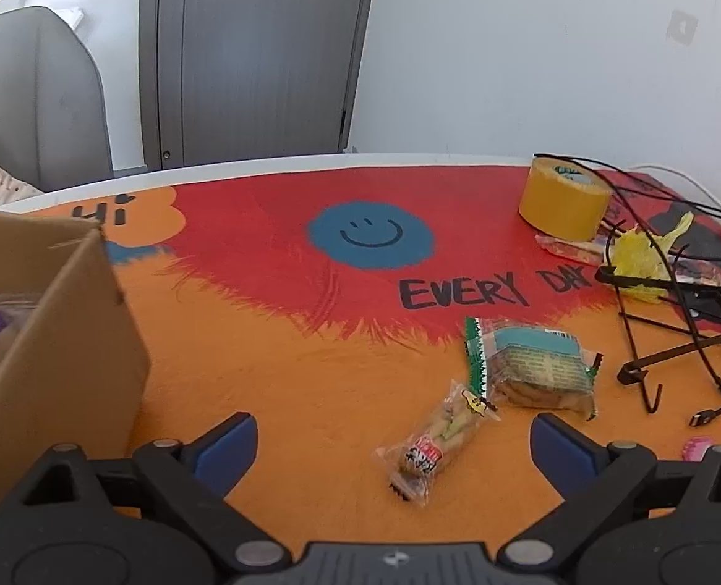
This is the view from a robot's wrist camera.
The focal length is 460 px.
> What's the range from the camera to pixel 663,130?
Pixel 663,130 has a depth from the camera of 61cm.
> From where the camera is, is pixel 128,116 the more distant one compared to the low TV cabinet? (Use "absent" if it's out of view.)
absent
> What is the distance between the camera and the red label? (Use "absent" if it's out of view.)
The depth at the red label is 19cm.
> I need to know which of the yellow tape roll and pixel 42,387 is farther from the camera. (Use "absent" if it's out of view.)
Of the yellow tape roll and pixel 42,387, the one sitting further away is the yellow tape roll.
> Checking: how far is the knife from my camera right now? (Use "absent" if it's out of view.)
absent
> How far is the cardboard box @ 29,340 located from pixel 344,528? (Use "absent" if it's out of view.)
The distance from the cardboard box @ 29,340 to pixel 344,528 is 14cm.
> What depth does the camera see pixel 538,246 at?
Along the camera's viewing axis, pixel 538,246 is 36cm out.
